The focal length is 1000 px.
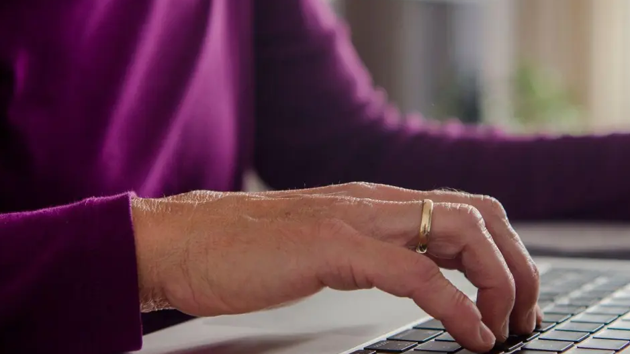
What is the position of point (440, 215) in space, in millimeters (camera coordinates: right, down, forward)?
(68, 21, 538)

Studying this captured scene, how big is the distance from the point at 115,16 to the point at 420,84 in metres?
3.65

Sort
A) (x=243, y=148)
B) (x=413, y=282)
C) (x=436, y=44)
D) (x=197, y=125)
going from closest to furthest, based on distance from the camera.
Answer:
1. (x=413, y=282)
2. (x=197, y=125)
3. (x=243, y=148)
4. (x=436, y=44)

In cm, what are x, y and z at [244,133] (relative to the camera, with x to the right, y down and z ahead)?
(-8, -5, 111)

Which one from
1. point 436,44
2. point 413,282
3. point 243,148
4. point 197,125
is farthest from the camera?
point 436,44

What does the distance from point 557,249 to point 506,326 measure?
38cm

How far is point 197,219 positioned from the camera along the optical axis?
0.55m

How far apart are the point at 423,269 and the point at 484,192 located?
0.57 m

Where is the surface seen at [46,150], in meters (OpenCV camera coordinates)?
(-0.19, -0.02, 0.73)

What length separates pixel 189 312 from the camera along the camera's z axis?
55 cm

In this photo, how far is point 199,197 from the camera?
575 mm

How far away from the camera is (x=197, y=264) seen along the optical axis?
537 mm

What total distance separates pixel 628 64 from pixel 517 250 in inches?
187

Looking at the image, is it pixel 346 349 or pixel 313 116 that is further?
pixel 313 116

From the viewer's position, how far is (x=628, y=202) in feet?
3.37

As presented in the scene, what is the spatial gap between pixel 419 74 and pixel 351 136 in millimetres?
3272

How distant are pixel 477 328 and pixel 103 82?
417mm

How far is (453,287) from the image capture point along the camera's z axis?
0.50m

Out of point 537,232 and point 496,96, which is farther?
point 496,96

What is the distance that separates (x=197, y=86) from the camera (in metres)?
0.94

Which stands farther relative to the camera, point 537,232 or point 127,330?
point 537,232

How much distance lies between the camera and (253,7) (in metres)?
1.15

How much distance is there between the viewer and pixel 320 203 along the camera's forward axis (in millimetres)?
548
